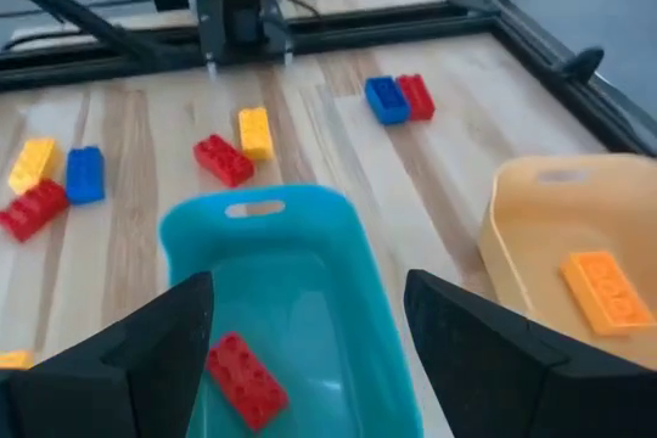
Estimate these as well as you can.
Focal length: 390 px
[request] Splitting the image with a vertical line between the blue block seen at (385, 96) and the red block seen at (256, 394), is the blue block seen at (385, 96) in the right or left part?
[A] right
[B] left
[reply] [A]
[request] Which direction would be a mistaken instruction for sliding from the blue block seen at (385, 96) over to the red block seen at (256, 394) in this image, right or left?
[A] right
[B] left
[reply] [A]
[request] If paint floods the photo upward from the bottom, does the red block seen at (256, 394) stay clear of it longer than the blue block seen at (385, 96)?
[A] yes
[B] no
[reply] [B]
